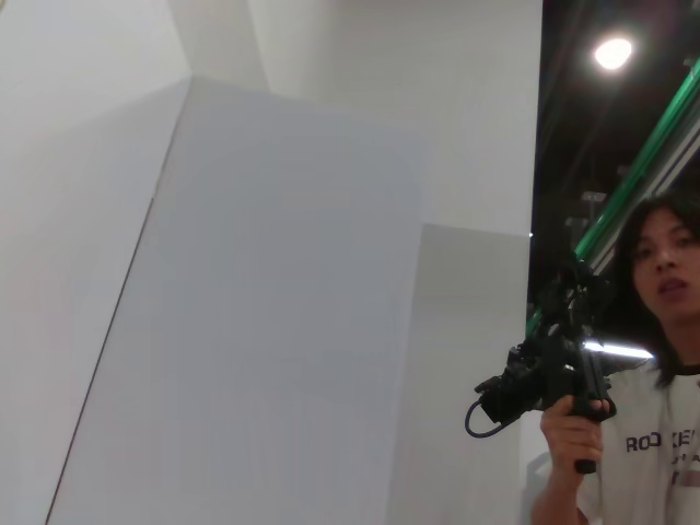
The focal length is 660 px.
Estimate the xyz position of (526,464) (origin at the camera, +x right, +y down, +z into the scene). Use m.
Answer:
(0.483, 0.524, 1.765)

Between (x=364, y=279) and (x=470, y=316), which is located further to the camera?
(x=470, y=316)

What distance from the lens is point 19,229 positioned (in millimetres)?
644

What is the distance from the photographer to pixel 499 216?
6.826 feet

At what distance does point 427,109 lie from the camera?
2271 millimetres

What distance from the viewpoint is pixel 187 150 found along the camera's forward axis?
100.6 centimetres

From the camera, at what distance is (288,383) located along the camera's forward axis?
86.6 centimetres

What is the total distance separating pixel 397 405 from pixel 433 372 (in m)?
1.028

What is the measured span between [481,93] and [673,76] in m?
2.034

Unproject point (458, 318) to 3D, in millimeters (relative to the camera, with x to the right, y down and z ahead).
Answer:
(338, 156, 1939)

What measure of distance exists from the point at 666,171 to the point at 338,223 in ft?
10.726

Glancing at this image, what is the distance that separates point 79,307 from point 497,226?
1507mm

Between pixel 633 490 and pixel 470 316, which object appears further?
pixel 470 316

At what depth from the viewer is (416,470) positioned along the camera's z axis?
176.4 cm

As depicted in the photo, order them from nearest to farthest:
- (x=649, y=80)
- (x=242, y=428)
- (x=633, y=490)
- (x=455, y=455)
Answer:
1. (x=242, y=428)
2. (x=633, y=490)
3. (x=455, y=455)
4. (x=649, y=80)

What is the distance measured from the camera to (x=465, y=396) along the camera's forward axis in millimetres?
1844

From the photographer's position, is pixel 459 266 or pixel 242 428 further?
pixel 459 266

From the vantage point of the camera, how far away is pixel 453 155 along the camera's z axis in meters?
2.186

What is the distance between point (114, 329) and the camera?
870mm

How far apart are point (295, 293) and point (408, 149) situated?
31.8 centimetres

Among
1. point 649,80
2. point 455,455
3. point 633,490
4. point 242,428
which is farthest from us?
point 649,80

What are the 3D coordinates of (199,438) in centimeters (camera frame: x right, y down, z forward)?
(-17.6, 21.2, 82.2)

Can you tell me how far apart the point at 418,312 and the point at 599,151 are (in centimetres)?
303.6
